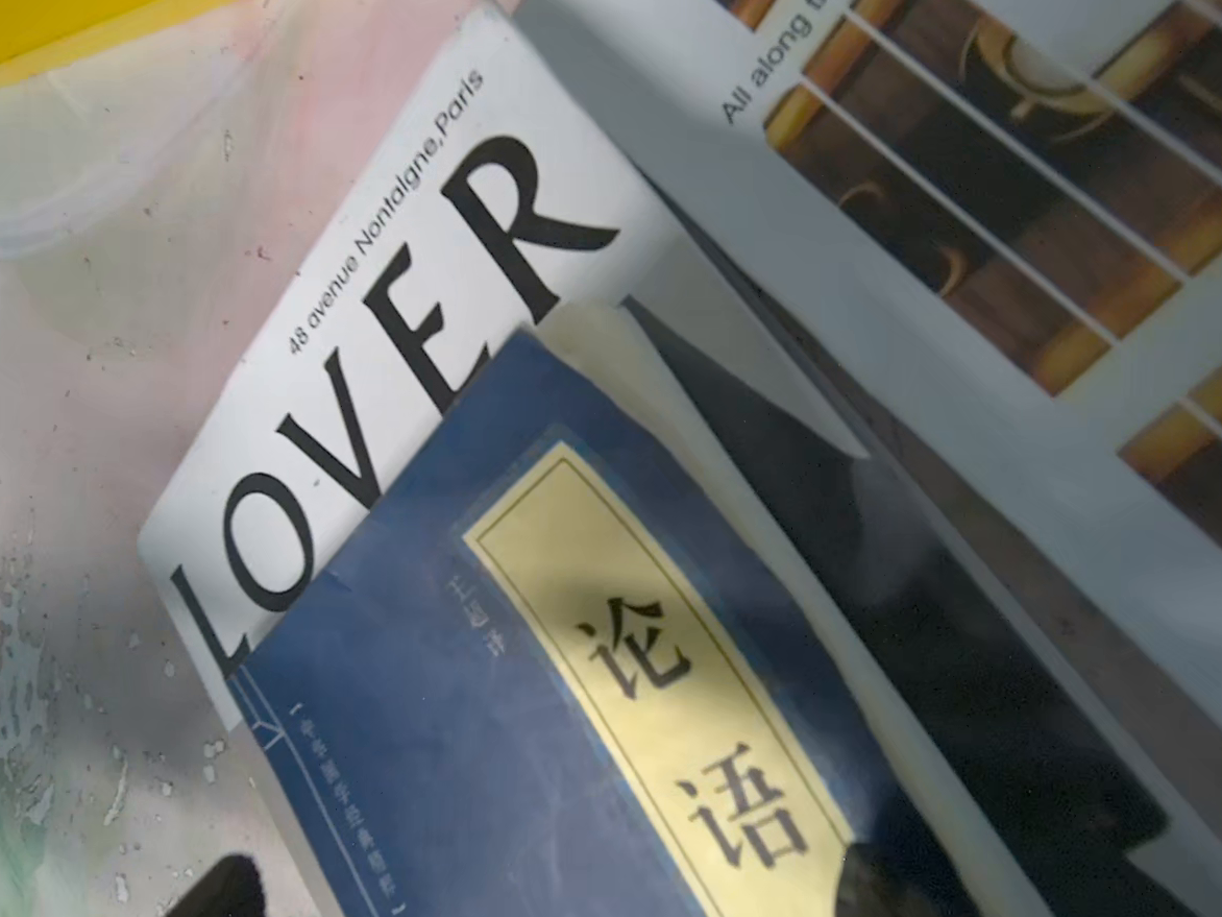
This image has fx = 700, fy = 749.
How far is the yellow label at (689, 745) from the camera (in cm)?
11.5
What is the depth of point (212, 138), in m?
0.235
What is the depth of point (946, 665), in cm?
10.7
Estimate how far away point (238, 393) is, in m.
0.178
